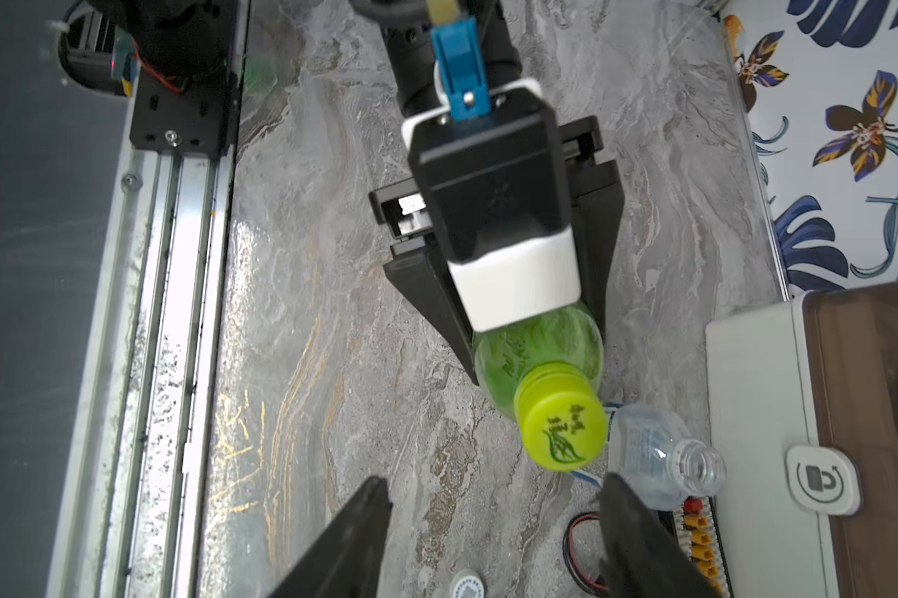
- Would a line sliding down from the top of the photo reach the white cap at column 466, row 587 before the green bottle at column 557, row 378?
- No
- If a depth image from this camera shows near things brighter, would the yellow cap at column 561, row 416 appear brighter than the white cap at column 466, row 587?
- Yes
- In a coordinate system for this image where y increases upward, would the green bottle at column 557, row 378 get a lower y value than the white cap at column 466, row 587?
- No
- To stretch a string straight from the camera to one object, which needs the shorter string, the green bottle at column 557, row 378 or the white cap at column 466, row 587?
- The green bottle
